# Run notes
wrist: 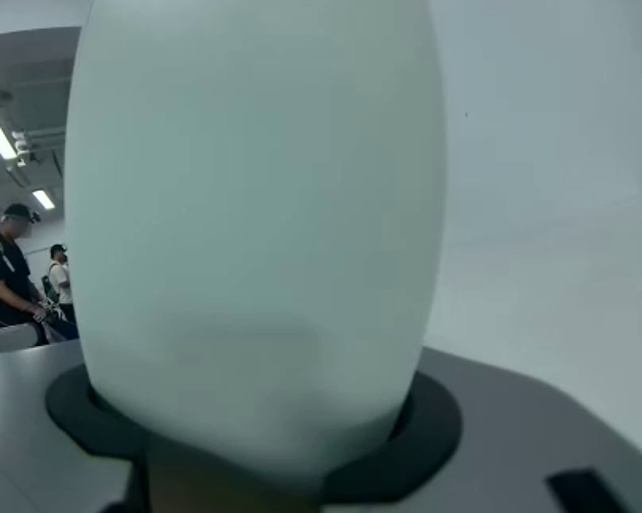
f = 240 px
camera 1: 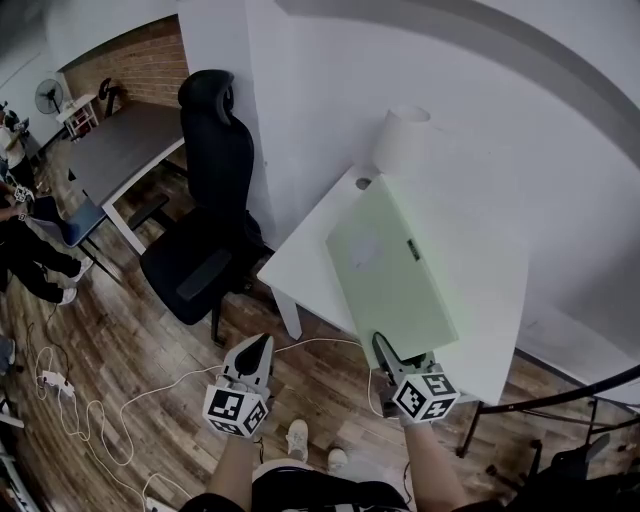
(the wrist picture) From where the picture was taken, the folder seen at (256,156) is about 47 mm away.
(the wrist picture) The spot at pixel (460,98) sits 456 mm from the camera.
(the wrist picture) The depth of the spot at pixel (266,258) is 54 mm.
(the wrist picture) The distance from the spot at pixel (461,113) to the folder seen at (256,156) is 616 mm.
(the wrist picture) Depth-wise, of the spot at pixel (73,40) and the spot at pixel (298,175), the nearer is the spot at pixel (298,175).
